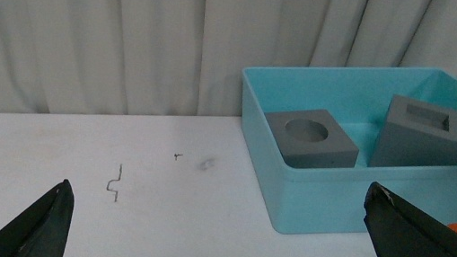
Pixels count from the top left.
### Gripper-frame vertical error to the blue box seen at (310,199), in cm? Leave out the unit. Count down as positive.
19.1

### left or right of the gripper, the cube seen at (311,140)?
right

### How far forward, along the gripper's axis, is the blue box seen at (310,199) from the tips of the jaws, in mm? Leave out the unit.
192

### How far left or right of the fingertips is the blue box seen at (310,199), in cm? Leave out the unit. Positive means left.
-12.5

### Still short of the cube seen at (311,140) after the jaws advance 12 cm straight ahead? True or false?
True

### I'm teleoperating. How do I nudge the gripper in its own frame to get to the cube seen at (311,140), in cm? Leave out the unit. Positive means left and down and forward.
[-15.4, 18.2, 28.4]

